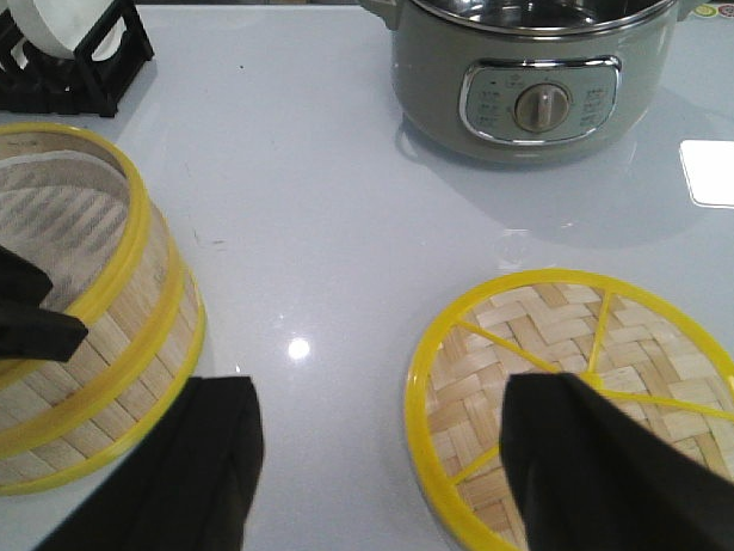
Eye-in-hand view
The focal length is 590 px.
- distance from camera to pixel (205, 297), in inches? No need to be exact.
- ~19 in
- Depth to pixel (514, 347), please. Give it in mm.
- ~391 mm
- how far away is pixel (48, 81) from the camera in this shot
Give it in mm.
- ~614 mm
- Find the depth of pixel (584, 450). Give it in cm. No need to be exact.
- ~8 cm
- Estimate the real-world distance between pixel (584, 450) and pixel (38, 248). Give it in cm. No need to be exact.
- ~40 cm
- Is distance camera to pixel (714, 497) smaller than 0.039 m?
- nope
